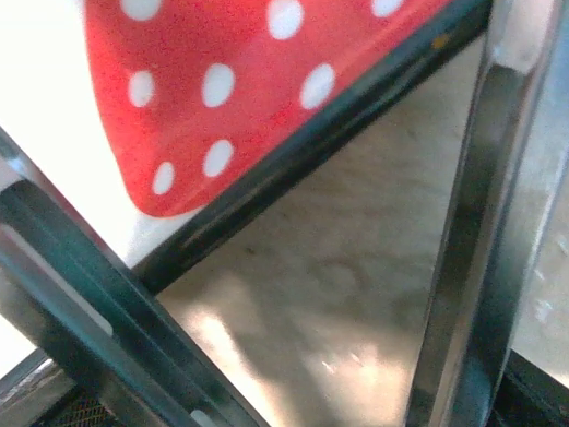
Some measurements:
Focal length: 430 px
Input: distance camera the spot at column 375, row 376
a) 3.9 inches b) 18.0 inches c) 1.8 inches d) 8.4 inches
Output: a) 3.9 inches
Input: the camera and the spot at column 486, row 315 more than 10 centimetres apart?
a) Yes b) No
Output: b) No
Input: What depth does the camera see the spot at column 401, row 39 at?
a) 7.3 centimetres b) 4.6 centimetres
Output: a) 7.3 centimetres
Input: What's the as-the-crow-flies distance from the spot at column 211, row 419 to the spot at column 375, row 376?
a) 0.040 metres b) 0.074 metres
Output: a) 0.040 metres
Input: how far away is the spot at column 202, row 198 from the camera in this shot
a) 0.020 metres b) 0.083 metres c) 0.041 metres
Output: b) 0.083 metres
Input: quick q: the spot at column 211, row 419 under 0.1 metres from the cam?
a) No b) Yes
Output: b) Yes
